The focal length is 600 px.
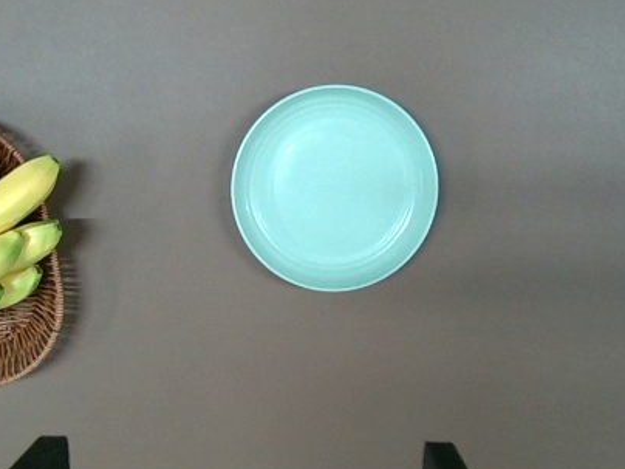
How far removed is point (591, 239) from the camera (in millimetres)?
620

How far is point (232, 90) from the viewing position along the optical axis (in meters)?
0.582

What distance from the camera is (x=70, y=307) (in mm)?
618

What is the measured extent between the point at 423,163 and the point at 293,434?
0.321 meters

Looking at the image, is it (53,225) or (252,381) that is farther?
(252,381)

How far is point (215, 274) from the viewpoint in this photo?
616 millimetres

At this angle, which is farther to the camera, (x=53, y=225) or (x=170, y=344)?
(x=170, y=344)

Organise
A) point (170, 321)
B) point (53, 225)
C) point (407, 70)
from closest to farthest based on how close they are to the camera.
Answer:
1. point (53, 225)
2. point (407, 70)
3. point (170, 321)

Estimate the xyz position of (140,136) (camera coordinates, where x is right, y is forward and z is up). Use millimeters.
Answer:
(-171, 588, 96)

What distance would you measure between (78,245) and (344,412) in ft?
1.091

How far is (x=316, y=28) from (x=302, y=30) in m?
0.013

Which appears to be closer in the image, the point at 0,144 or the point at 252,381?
the point at 0,144

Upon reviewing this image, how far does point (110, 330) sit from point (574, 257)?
48.8 centimetres

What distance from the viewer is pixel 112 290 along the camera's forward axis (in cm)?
61.6

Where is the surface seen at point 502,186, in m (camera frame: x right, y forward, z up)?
(0.188, 0.607, 0.048)

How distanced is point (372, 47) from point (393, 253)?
199 millimetres

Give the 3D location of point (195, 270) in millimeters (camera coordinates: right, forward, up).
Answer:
(-121, 614, -37)

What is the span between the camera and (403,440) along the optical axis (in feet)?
2.151

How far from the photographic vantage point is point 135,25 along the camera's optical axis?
56.8cm

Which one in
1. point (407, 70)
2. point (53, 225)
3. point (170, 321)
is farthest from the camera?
point (170, 321)

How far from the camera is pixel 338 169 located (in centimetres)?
59.5

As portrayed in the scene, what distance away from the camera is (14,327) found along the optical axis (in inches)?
24.14

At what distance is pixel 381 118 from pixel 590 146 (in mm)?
210
